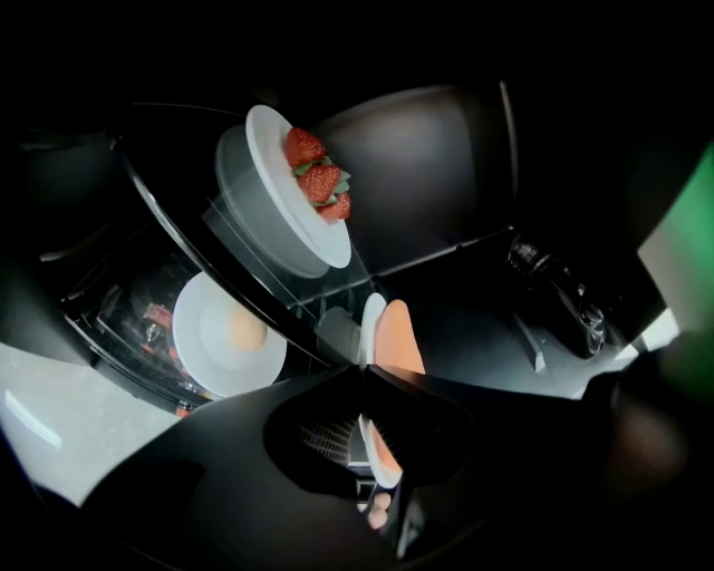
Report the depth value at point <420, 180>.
The camera is 22.7 cm from point <420, 180>.
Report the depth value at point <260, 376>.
The camera is 16.2 cm from point <260, 376>.
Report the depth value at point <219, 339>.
The camera is 13.2 cm from point <219, 339>.
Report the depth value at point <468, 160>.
The camera is 20.3 cm from point <468, 160>.
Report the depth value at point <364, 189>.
The camera is 23.2 cm from point <364, 189>.
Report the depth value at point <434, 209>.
The camera is 25.8 cm from point <434, 209>.
